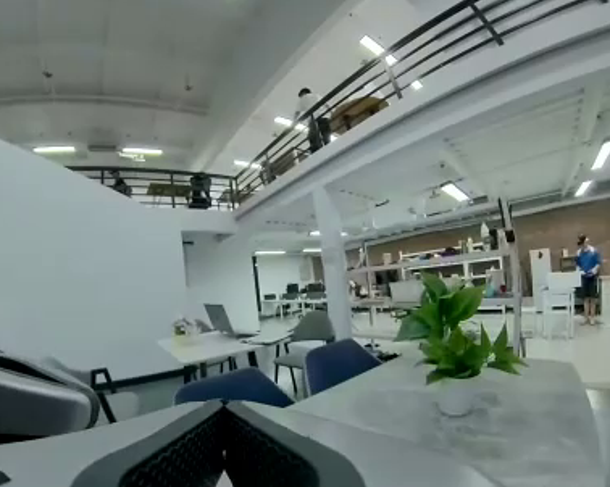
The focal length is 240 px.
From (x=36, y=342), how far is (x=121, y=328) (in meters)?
1.016

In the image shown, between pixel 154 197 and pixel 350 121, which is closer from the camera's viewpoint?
pixel 350 121

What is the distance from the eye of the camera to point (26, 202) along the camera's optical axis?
1.559m

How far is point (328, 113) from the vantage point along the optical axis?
12.516 feet

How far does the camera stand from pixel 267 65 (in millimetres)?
4280

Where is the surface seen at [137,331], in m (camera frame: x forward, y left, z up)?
(2.299, 1.953, -1.040)

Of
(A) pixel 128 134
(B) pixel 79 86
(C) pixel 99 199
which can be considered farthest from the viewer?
(A) pixel 128 134

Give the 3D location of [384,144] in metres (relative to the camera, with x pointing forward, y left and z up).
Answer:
(2.838, -0.938, 1.122)

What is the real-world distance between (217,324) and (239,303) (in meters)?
4.725

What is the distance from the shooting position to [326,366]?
2.777 feet

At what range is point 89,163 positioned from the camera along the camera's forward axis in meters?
5.316

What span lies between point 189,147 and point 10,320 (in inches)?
284.43

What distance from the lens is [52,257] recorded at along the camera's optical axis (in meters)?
1.701

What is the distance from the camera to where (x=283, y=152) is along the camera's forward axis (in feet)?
15.742

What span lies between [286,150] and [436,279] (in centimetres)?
471.0

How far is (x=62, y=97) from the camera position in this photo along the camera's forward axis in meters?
3.422

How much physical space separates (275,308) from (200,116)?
21.664 feet

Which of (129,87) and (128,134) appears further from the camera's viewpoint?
(128,134)

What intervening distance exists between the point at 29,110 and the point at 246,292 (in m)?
7.377

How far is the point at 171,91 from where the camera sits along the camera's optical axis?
506.8 cm

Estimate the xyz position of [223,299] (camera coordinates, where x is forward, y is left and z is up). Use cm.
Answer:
(578.3, 201.4, -140.1)

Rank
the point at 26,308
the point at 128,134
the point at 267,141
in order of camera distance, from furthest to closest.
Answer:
1. the point at 267,141
2. the point at 128,134
3. the point at 26,308

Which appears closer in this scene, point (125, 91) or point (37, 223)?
point (37, 223)
